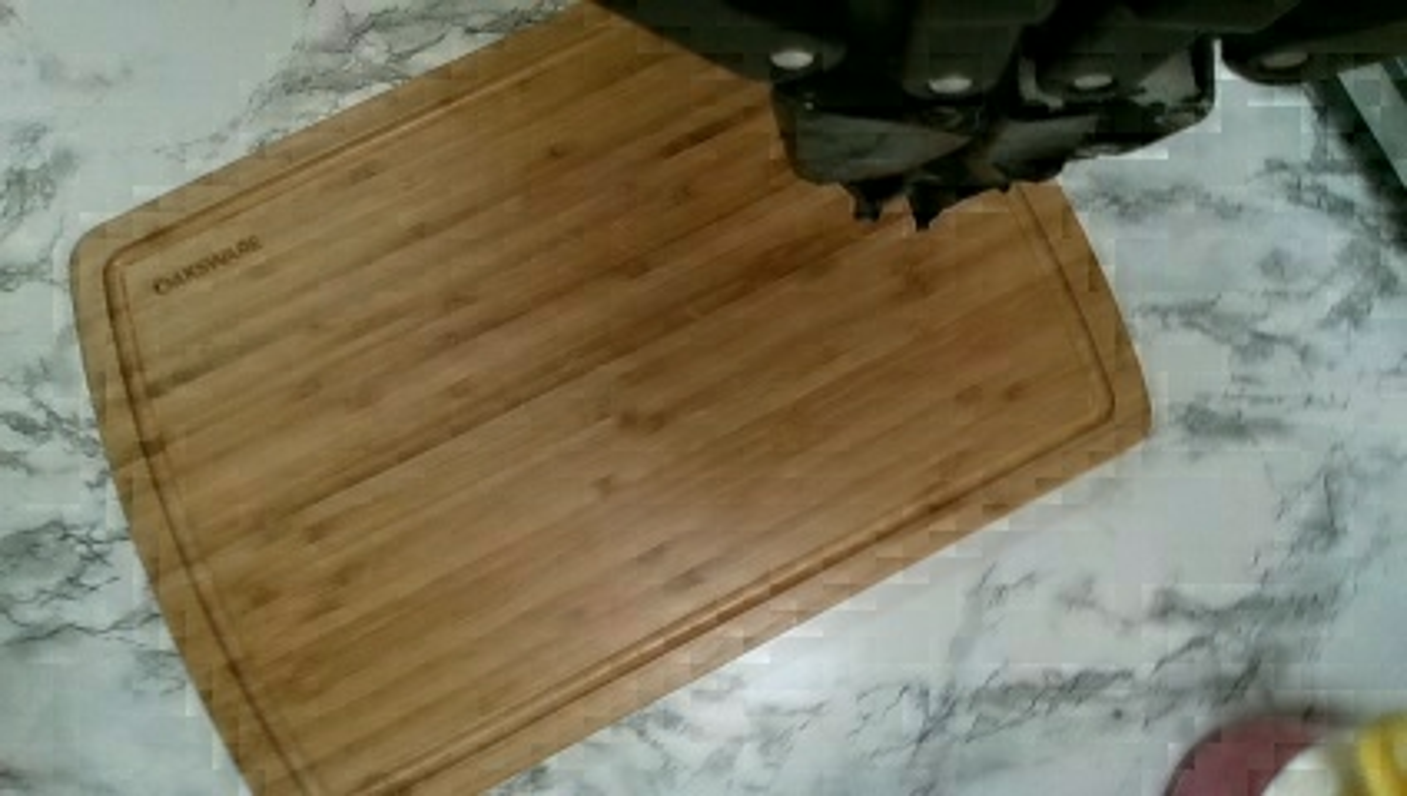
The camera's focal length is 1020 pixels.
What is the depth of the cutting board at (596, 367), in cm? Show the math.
Real span ≈ 29.3 cm
Edges: (456, 64), (731, 657)
Span in pixels = √((731 - 456)² + (657 - 64)²) = 654 px
Depth = focal length × real span / span in pixels = 1020 × 29.3 / 654 = 45.7 cm
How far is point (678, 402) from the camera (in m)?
0.44
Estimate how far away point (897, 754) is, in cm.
43.2
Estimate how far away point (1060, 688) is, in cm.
43.8
